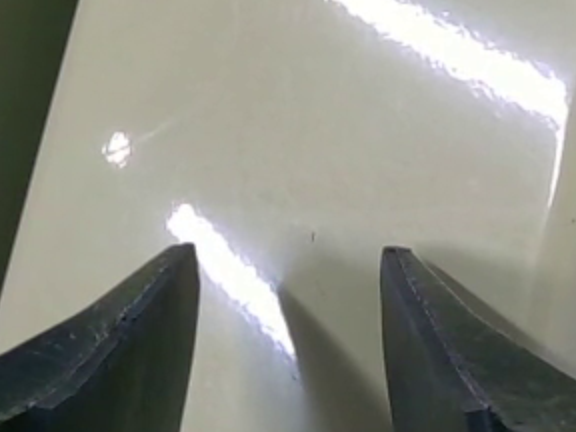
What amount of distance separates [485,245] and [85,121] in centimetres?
10.5

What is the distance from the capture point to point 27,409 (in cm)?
7.6

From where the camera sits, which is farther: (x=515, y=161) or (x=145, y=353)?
(x=515, y=161)

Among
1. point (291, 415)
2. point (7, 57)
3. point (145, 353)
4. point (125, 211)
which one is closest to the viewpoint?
point (145, 353)

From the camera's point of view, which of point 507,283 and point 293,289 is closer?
point 507,283

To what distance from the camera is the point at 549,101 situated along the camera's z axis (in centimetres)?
14.2

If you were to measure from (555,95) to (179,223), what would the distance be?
8.6 centimetres

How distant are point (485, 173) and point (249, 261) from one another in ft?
0.176

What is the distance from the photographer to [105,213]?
19.0 centimetres

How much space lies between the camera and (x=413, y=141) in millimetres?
154

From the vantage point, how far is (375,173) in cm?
15.7

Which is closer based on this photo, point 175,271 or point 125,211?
point 175,271

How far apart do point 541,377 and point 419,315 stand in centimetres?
2.5

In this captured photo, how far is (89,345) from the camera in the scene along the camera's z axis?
0.098 metres

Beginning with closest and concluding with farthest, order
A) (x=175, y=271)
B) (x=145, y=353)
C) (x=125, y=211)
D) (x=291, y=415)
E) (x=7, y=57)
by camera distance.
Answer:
(x=145, y=353), (x=175, y=271), (x=291, y=415), (x=125, y=211), (x=7, y=57)

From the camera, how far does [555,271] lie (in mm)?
140

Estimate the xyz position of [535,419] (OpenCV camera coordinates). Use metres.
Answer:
(0.022, 0.018, 0.072)

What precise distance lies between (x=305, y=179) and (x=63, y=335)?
7.4cm

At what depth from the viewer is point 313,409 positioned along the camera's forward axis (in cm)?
16.0

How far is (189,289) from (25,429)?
74 millimetres

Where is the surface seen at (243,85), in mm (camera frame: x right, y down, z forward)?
(-10, -29, 175)

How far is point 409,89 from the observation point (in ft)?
0.510

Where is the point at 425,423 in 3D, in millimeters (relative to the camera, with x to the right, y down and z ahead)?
(16, 25, 95)
